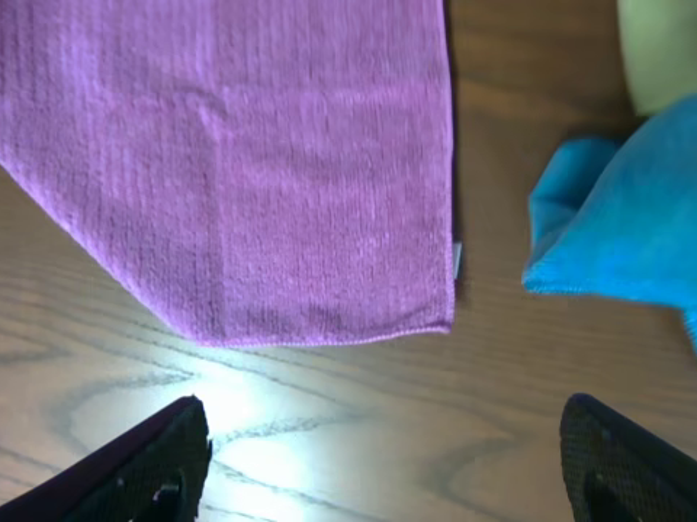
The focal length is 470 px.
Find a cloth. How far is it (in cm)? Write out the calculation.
Position in the image: (218, 131)
Opposite edges: (9, 172), (450, 172)
Size in pixels = 450 − 9 = 441 px
Physical size ≈ 25.7 cm
Distance = focal length × physical size / size in pixels = 470 × 25.7 / 441 = 27.4 cm
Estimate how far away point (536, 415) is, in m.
0.27
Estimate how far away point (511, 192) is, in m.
0.27
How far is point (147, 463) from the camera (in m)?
0.07
